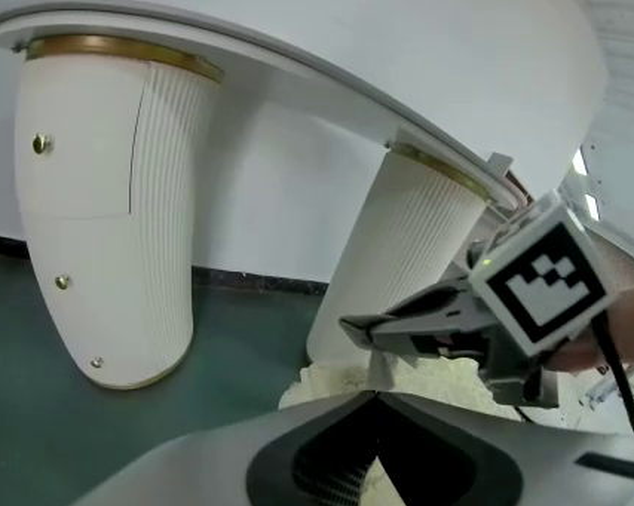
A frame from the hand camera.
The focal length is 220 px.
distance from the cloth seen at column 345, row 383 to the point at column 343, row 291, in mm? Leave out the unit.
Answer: 360
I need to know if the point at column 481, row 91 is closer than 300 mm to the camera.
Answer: nope
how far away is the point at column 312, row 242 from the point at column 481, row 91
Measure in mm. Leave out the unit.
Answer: 1047
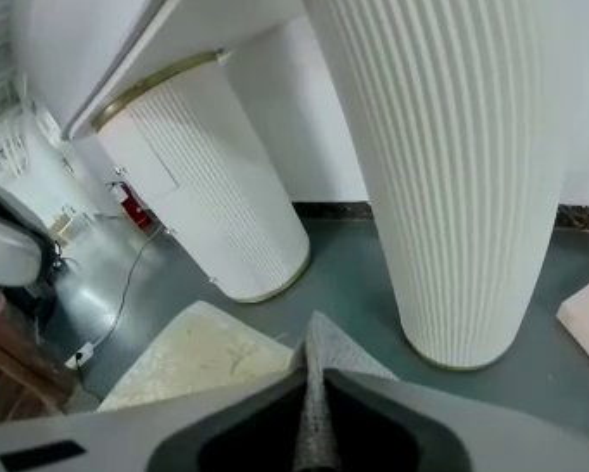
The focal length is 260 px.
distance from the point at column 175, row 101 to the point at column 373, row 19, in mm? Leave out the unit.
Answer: 520
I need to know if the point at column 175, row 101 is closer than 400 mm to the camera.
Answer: nope
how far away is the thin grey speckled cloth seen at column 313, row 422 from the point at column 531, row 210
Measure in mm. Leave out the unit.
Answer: 295
